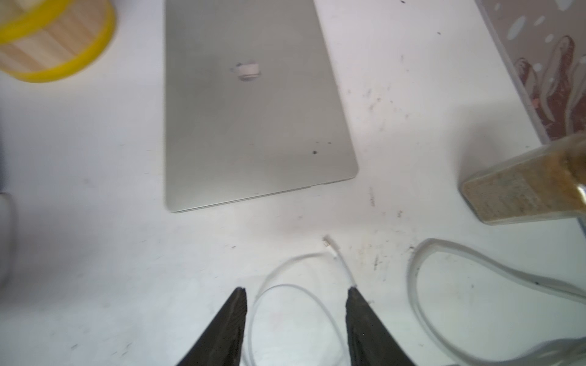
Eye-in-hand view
the silver laptop forward distance from tips along the gripper's axis ... 19.5 centimeters
jaw alignment to the silver laptop ... 4.9 centimeters to the left, 4.8 centimeters up
